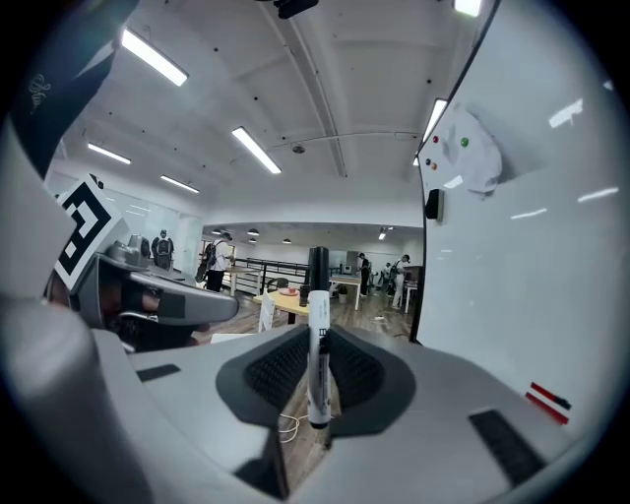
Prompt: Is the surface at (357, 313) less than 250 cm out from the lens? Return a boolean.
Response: False

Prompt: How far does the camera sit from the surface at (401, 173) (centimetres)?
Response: Approx. 286.3 cm.

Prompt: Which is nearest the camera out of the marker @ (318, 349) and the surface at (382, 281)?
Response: The marker @ (318, 349).

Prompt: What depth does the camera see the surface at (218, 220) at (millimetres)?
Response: Approx. 4307 mm.

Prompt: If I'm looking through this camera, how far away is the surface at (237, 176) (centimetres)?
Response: Approx. 372.9 cm.

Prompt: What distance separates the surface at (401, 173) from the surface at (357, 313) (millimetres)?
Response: Approx. 3329 mm.

